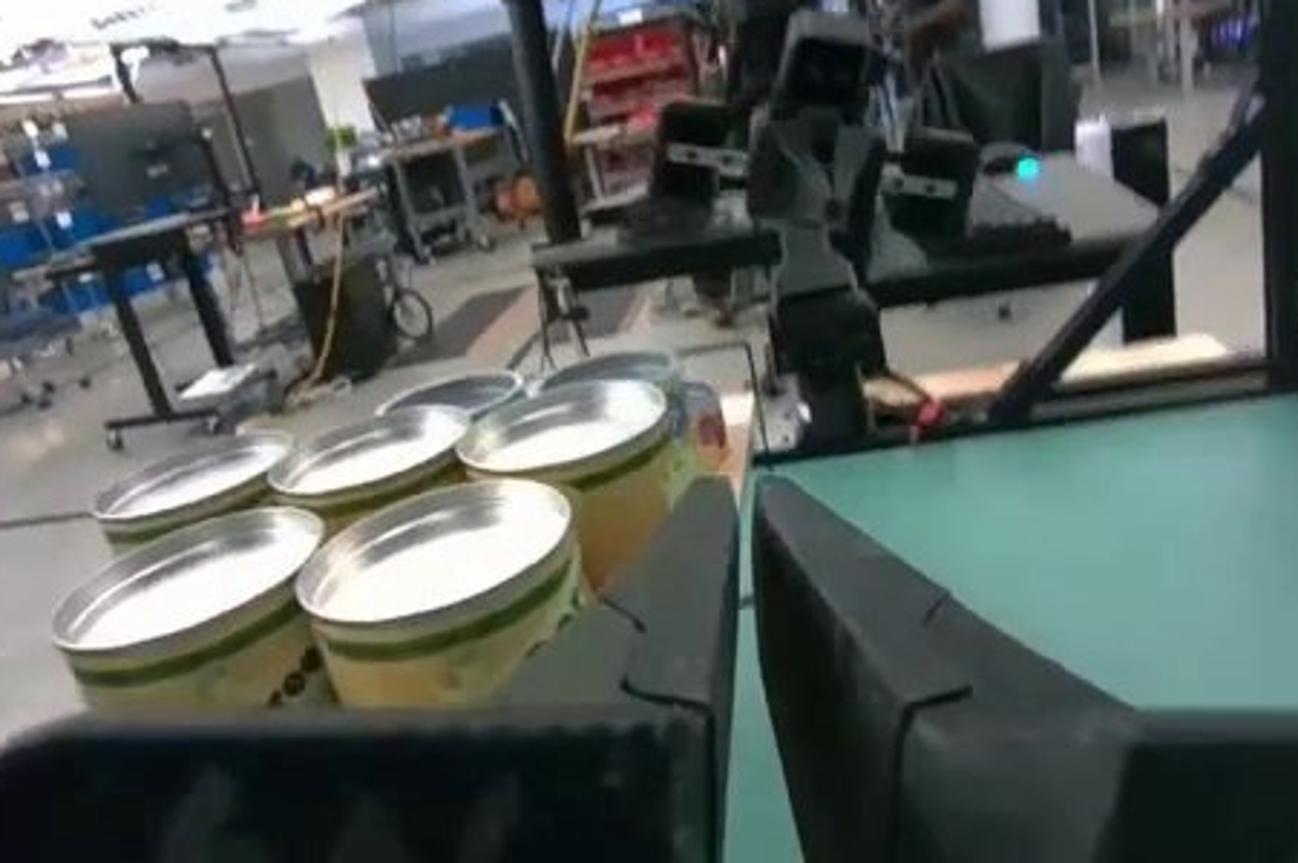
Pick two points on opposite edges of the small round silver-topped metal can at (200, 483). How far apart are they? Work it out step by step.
True size ≈ 6.6 cm
Endpoints: (97, 519), (293, 451)
Size in the image = √((293 − 97)² + (519 − 451)²) = 207 px
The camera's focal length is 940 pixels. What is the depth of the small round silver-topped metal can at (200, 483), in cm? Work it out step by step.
Depth = focal length × true size ÷ size in the image = 940 × 6.6 ÷ 207 = 30.0 cm
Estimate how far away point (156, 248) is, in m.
4.026
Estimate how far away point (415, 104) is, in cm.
523.4
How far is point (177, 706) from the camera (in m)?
0.211
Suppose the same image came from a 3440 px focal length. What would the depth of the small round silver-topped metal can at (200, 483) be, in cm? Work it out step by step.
Depth = focal length × true size ÷ size in the image = 3440 × 6.6 ÷ 207 = 109.7 cm
